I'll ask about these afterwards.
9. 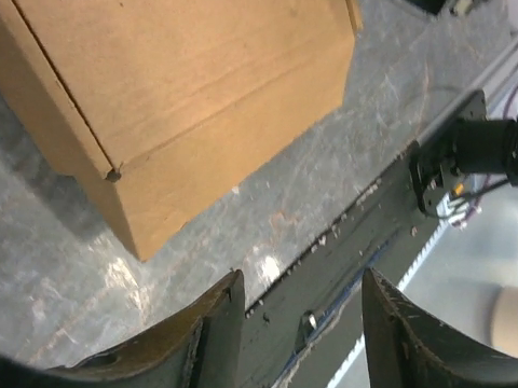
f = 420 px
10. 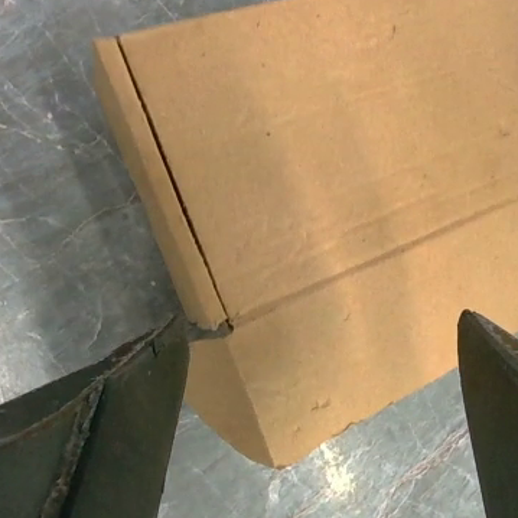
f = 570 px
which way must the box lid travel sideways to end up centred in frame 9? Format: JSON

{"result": "right"}

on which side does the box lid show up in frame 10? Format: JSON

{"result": "right"}

